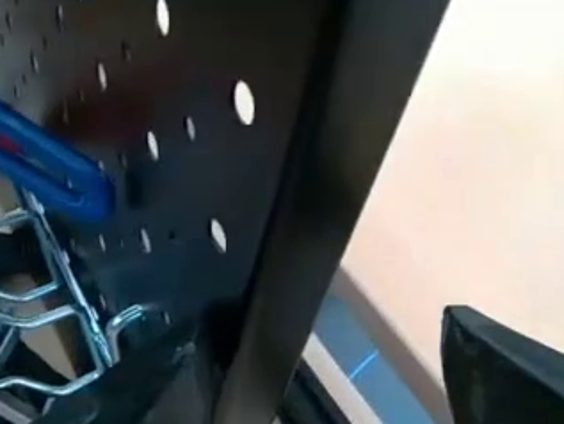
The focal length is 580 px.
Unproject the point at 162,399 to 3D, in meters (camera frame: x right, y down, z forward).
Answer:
(-0.016, 0.024, 0.073)

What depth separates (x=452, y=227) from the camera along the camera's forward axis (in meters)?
0.410

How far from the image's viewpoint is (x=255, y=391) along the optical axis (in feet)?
0.376

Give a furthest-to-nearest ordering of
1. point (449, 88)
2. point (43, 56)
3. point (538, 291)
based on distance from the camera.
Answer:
point (449, 88) → point (538, 291) → point (43, 56)

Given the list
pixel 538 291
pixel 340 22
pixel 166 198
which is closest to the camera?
pixel 340 22

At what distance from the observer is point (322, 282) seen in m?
0.102

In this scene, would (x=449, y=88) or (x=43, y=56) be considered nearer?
(x=43, y=56)

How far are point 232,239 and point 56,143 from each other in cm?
7.3

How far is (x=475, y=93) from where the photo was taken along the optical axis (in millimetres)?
565

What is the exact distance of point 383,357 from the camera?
1.069ft

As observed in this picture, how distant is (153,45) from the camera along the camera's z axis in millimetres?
113

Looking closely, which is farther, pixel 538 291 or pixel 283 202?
pixel 538 291

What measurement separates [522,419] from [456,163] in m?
0.412

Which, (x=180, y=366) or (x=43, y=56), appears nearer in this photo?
(x=180, y=366)

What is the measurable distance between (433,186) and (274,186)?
0.373m

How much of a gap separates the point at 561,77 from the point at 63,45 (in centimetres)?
59.8

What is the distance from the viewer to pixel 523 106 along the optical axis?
0.566m

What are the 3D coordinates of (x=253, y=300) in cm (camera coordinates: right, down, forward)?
(-0.5, 1.5, 9.9)

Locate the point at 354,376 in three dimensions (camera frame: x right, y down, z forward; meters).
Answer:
(0.038, 0.086, 0.299)

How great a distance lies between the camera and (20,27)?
198 mm

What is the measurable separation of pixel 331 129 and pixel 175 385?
4.2 cm

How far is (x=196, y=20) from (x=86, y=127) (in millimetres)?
72

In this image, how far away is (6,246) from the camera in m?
0.292
